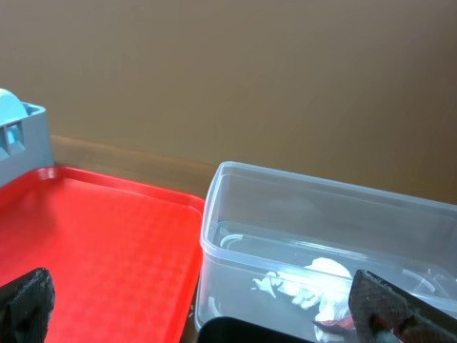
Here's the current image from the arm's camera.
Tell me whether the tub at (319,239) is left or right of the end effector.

right

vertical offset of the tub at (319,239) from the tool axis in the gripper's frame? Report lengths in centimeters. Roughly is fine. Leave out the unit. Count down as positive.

19

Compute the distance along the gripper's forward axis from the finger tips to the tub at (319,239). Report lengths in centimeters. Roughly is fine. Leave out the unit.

27

